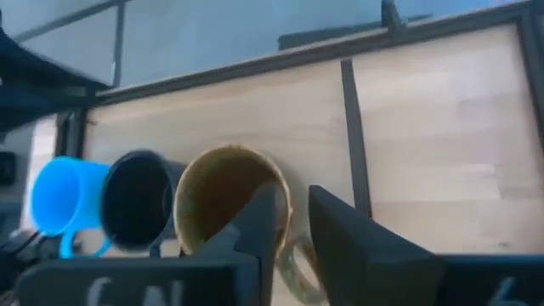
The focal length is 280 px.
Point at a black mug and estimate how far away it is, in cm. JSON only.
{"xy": [142, 178], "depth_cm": 32.1}
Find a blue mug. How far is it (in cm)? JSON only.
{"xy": [66, 188], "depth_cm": 33.5}
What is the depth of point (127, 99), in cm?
61.8
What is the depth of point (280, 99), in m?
0.332
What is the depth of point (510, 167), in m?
0.354
